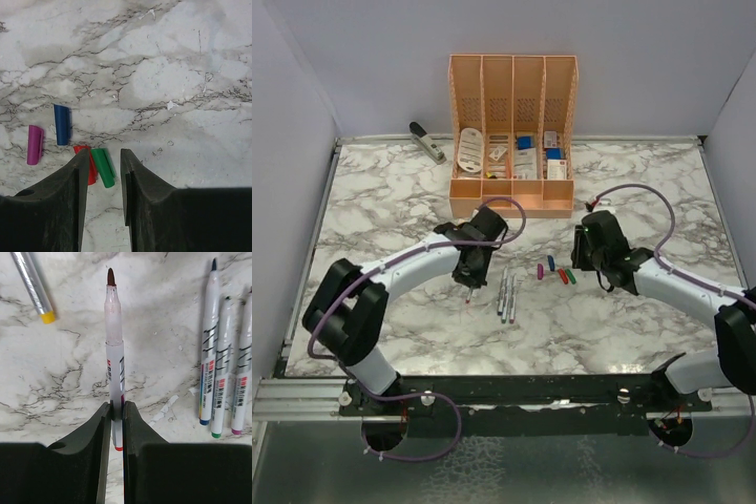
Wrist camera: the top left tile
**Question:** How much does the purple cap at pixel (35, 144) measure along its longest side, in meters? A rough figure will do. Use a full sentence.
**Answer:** Based on the photo, the length of the purple cap at pixel (35, 144) is estimated at 0.04 m.

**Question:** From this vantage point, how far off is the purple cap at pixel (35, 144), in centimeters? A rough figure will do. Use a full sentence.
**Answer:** The distance from the camera to the purple cap at pixel (35, 144) is 21 cm.

